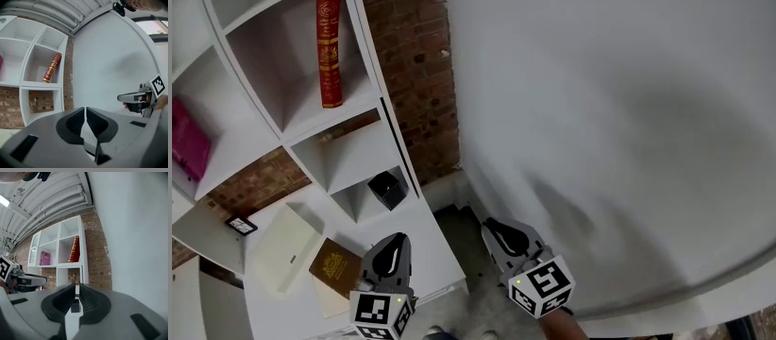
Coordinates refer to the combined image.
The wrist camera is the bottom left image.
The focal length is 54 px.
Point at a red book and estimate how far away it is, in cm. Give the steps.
Pixel: (74, 249)
Endpoints: (73, 262), (78, 237)
Apparent span = √((78 - 73)² + (262 - 237)²) = 25 px
True span ≈ 25.4 cm
Distance from the camera = focal length × true span / apparent span = 54 × 25.4 / 25 = 54.9 cm
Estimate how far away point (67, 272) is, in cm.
74.0
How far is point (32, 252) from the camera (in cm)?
77.8
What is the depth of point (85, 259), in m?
0.553
